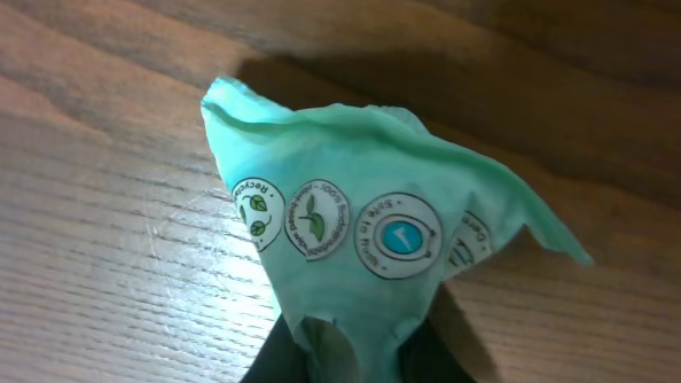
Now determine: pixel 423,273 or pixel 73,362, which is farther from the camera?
pixel 73,362
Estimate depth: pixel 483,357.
around 0.114 metres
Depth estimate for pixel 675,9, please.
around 0.088 metres
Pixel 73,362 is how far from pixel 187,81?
around 0.100 metres
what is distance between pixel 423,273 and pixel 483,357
around 0.063 metres
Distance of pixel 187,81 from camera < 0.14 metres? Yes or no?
yes
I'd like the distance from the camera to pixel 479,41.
around 0.091 metres
